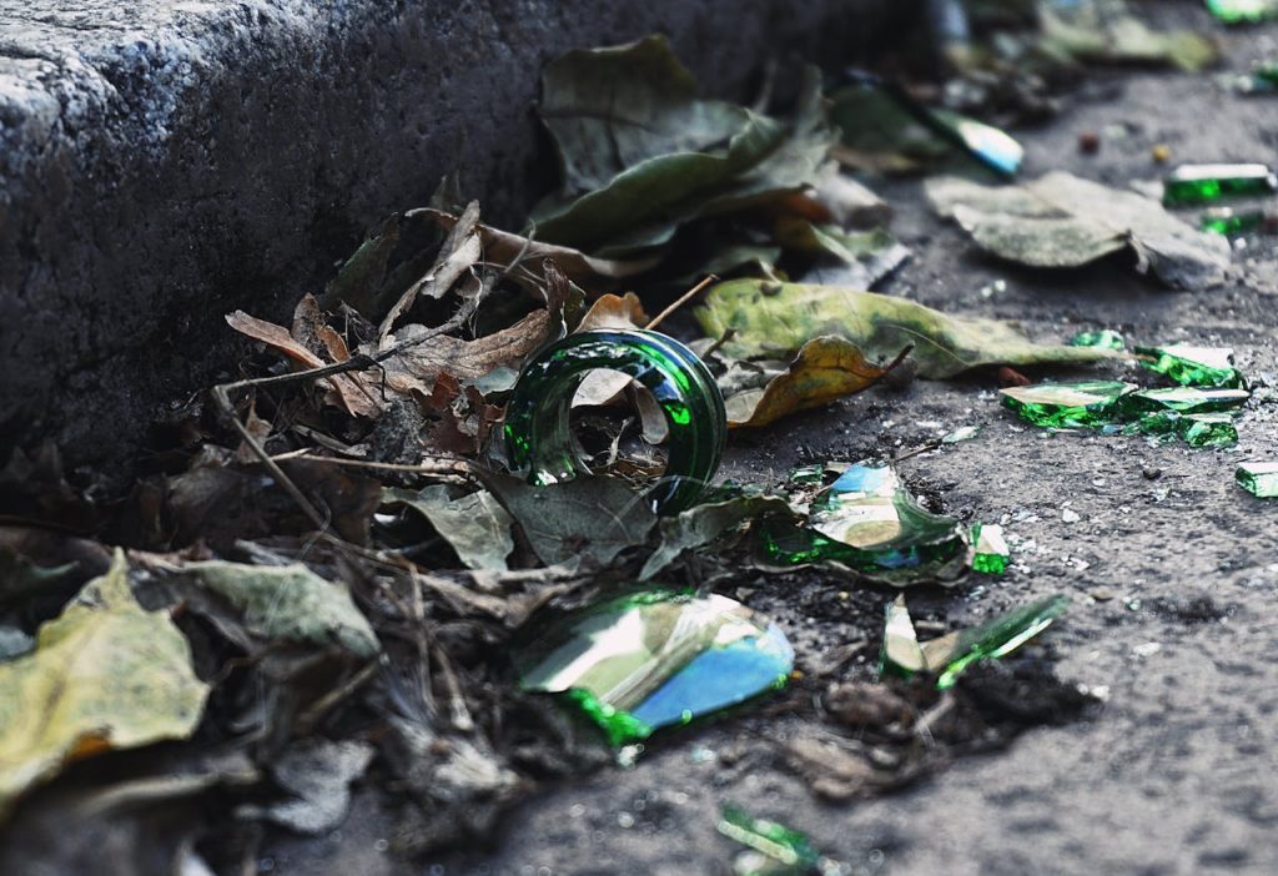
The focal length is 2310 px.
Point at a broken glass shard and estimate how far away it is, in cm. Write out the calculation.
Pixel: (655, 659)
Edge pixels: (521, 669), (791, 652)
Apparent size = √((791 - 521)² + (669 - 652)²) = 271 px
Real size ≈ 3.1 cm
Distance = focal length · real size / apparent size = 2310 · 3.1 / 271 = 26.4 cm
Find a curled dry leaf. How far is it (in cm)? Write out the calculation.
Pixel: (869, 330)
Edge pixels: (700, 307), (1111, 357)
Apparent size = √((1111 - 700)² + (357 - 307)²) = 414 px
Real size ≈ 6.3 cm
Distance = focal length · real size / apparent size = 2310 · 6.3 / 414 = 35.2 cm
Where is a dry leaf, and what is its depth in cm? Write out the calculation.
Pixel: (805, 383)
Edge pixels: (728, 418), (864, 357)
Apparent size = √((864 - 728)² + (418 - 357)²) = 149 px
Real size ≈ 2.1 cm
Distance = focal length · real size / apparent size = 2310 · 2.1 / 149 = 32.6 cm
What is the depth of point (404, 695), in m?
0.255
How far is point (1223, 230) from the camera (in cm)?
41.0
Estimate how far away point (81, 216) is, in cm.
28.2
